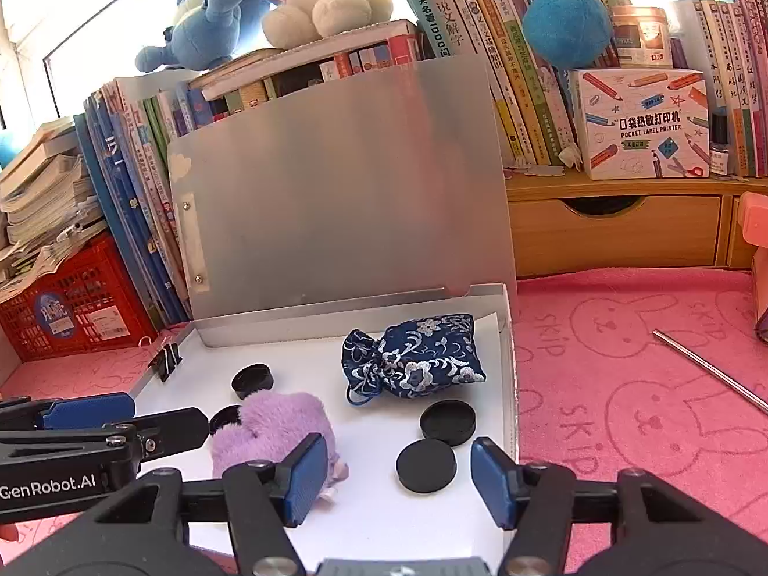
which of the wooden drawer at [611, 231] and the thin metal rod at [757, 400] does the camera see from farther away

The wooden drawer

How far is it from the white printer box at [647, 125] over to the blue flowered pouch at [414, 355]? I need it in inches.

11 inches

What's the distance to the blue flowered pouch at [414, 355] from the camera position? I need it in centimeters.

28 centimeters

